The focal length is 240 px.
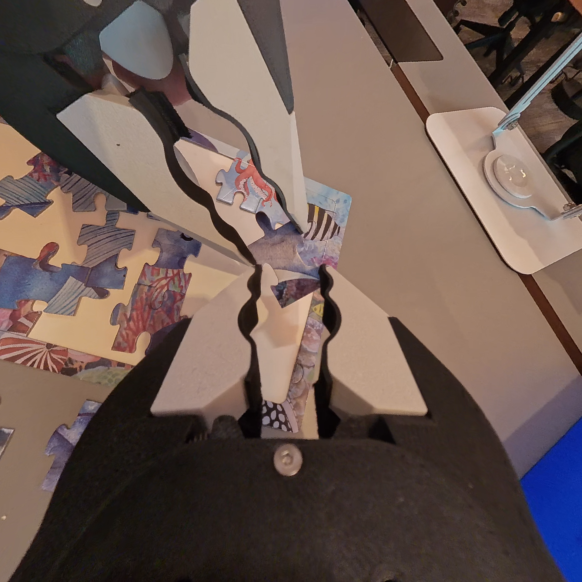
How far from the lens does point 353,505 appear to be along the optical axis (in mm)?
43

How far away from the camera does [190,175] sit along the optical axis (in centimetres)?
20.4

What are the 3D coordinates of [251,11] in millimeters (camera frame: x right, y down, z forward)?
(-13, -89, 78)

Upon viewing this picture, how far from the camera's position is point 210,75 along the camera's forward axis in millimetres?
86

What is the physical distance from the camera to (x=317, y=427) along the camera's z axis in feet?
0.584

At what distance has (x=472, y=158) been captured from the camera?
305 millimetres

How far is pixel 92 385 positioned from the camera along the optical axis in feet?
0.502

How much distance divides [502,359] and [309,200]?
23.9 centimetres

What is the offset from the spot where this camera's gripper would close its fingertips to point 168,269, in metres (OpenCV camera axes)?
(-0.092, -0.002, 0.031)

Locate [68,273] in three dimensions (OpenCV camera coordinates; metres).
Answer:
(-0.151, -0.012, 0.166)

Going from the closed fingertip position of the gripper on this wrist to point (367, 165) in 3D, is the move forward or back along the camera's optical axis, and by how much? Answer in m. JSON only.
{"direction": "forward", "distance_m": 0.111}

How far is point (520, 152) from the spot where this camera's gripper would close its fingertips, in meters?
0.396

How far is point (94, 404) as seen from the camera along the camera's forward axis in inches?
5.93

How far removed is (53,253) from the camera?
0.552ft

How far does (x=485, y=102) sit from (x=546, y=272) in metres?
0.264

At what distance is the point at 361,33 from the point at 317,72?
0.382ft

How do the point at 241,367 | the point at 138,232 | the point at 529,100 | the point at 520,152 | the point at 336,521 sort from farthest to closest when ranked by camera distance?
the point at 520,152 > the point at 529,100 > the point at 138,232 > the point at 241,367 > the point at 336,521

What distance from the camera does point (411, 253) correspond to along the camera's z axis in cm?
24.4

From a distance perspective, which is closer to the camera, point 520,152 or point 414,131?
point 414,131

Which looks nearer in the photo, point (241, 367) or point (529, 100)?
point (241, 367)

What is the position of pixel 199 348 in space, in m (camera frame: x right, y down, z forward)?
(-0.030, 0.019, 0.079)

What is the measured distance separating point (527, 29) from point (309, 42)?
3410 millimetres

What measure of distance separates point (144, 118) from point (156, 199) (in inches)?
1.18

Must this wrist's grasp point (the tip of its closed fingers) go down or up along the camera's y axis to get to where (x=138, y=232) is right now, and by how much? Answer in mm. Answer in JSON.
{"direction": "up", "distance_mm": 29}

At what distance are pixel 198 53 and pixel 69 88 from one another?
1.71 inches

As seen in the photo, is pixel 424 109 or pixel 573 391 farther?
pixel 424 109

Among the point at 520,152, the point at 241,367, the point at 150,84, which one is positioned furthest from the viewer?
the point at 520,152
